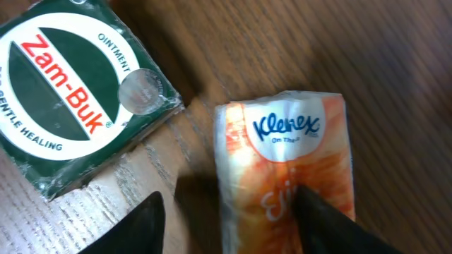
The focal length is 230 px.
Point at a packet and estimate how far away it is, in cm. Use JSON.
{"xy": [283, 143], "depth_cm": 8.2}
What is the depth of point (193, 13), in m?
0.11
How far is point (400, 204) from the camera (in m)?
0.12
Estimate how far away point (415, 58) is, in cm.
12.1
